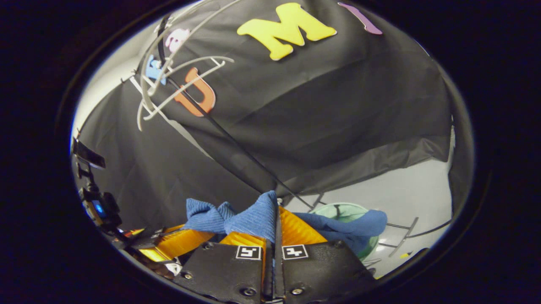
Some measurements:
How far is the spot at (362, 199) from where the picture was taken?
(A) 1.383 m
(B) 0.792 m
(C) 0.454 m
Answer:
B
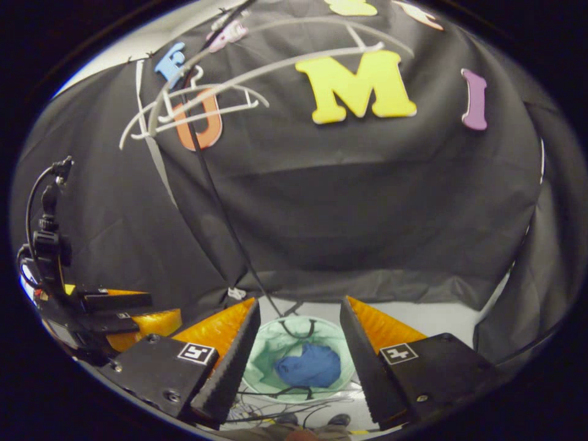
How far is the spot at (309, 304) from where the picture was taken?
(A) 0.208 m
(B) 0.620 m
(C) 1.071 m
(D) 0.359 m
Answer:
C
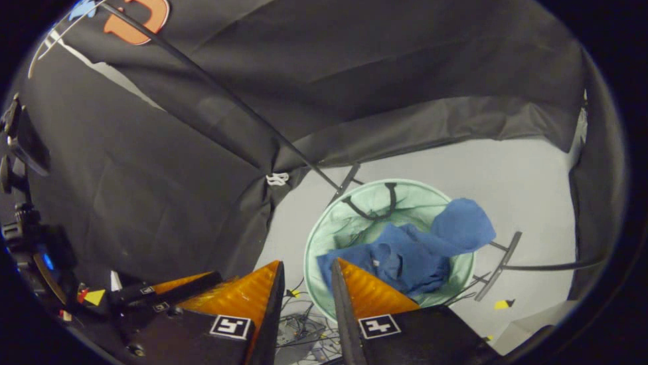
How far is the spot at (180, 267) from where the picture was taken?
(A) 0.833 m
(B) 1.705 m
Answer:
A
